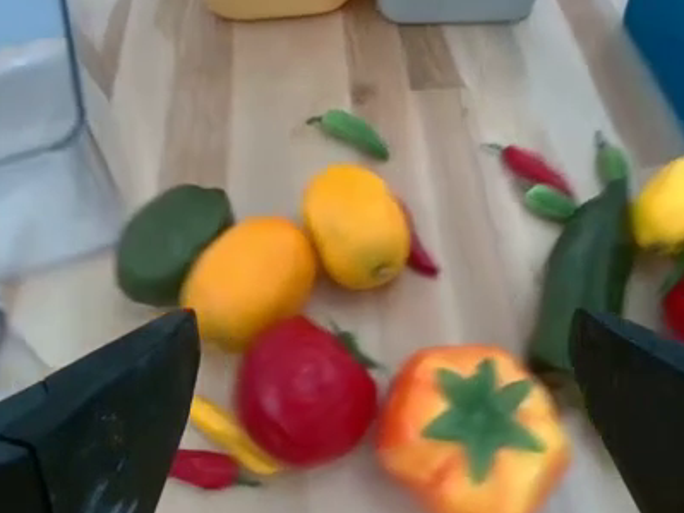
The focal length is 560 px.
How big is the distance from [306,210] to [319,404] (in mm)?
113

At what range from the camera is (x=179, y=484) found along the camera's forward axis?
0.273 metres

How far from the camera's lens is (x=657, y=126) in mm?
378

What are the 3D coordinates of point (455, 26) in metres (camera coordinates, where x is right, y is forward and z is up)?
(0.090, 0.439, 0.182)

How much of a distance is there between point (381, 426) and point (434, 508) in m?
0.038

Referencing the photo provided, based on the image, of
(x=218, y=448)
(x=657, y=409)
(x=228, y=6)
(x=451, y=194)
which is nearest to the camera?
(x=657, y=409)

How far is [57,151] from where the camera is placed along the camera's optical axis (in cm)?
26.1

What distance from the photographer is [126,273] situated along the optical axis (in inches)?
11.47

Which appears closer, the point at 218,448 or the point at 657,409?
the point at 657,409

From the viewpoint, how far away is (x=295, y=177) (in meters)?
0.367

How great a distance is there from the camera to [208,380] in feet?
0.982

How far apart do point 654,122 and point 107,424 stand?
407mm

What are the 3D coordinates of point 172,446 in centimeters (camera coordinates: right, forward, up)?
(-2.8, 9.4, -3.2)

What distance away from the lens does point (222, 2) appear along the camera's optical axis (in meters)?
0.432

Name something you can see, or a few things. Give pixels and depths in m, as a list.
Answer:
- orange pepper (474, 417): 0.223 m

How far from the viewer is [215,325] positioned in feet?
0.881

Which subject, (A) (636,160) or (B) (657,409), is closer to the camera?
(B) (657,409)

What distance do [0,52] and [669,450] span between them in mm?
511
